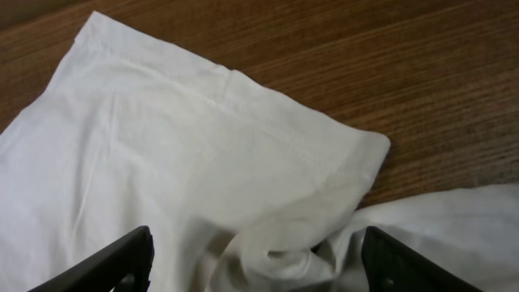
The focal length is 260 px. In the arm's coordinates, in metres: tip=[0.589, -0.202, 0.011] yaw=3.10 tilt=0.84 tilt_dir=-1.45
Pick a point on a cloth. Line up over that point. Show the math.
Cloth: at (156, 143)
Spot straight below the gripper: (261, 240)
Error right in the image ~ -0.055 m
Error up in the image ~ 0.046 m
Image right, in the arm's axes = (cos(yaw), sin(yaw)) = (cos(3.10), sin(3.10)) = (-0.999, 0.042)
Image up, in the arm's axes = (-sin(yaw), cos(yaw)) = (-0.042, -0.999)
Move = error right * image right + error up * image up = -0.055 * (-0.999, 0.042) + 0.046 * (-0.042, -0.999) = (0.053, -0.048) m
New position = tip + move = (0.589, -0.202) + (0.053, -0.048) = (0.642, -0.250) m
Length of the move = sqrt(0.053**2 + (-0.048)**2) = 0.072 m
Lined up already (within 0.02 m)? 0.072 >= 0.02, so no
